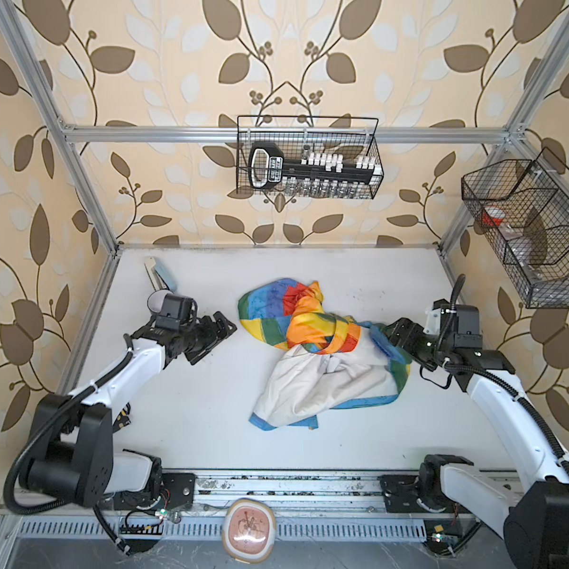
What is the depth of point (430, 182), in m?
1.068
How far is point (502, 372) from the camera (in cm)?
55.0
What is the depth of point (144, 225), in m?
1.198
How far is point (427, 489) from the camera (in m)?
0.679
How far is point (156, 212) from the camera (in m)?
1.150
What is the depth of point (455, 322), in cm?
64.0
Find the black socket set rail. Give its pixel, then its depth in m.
(313, 174), 0.850 m
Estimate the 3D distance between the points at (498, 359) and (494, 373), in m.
0.038
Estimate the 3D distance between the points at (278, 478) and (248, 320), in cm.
40.8
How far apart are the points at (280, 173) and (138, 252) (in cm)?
61.9
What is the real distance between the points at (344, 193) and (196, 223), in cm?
52.4
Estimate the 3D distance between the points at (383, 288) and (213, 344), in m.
0.609
